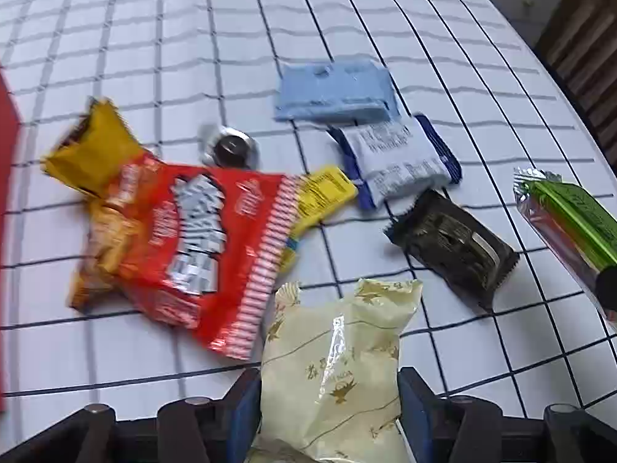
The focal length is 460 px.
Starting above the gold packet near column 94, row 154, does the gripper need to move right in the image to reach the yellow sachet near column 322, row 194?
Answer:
yes
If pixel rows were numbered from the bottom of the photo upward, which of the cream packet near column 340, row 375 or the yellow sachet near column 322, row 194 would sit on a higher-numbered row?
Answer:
the yellow sachet
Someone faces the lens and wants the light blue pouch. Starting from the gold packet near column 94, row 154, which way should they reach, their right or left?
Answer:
left
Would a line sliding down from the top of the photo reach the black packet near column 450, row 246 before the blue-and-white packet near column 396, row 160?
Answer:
no
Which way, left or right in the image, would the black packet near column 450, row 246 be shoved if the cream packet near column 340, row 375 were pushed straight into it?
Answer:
right
